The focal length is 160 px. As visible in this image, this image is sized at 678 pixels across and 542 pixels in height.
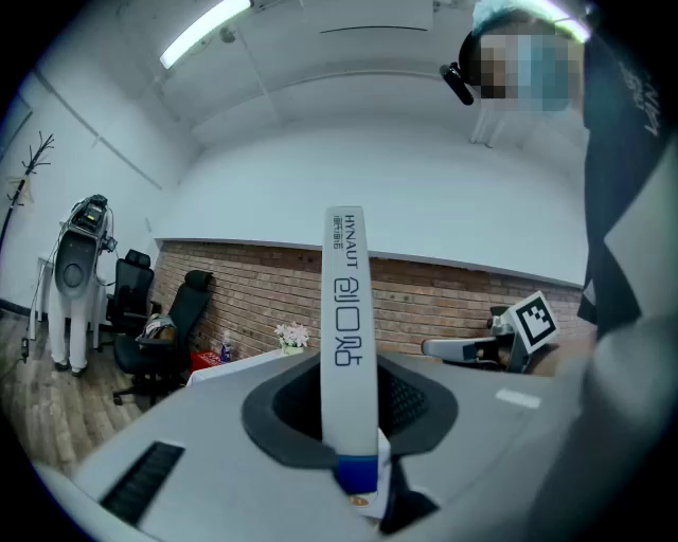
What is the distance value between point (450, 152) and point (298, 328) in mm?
1750

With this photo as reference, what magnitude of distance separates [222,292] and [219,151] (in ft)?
7.158

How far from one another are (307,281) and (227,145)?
2510 mm

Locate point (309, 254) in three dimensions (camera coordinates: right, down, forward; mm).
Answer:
(-223, -115, 1117)

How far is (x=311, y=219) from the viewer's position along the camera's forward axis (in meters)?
1.033

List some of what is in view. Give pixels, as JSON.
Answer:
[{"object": "box", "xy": [348, 317]}]

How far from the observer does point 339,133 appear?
1.270m

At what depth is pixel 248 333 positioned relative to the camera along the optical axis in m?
1.011

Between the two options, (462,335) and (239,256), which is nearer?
(462,335)

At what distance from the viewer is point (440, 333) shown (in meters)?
0.838

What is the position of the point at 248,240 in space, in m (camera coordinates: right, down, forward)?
(-0.698, -0.225, 1.093)

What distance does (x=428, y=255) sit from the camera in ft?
2.760

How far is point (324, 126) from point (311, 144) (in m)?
0.350

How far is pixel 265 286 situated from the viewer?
43.29 inches

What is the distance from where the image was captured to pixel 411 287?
949mm

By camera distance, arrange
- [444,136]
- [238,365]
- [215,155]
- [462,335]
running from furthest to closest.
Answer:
[215,155], [444,136], [462,335], [238,365]

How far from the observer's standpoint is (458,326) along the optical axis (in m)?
0.829

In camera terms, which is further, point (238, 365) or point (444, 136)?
point (444, 136)
